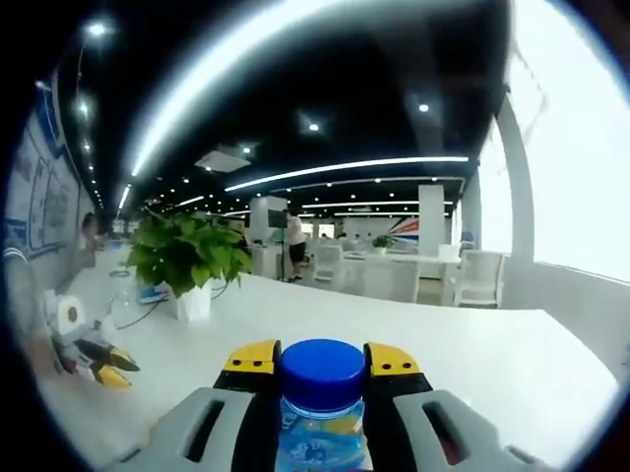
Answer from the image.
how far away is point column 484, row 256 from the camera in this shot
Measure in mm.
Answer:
1510 mm
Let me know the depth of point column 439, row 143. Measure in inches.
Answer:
113.2 in
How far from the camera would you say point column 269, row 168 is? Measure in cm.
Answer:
423.7 cm
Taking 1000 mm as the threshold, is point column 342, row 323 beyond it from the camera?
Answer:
no
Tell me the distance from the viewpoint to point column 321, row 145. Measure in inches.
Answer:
133.4 in
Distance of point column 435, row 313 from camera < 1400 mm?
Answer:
yes
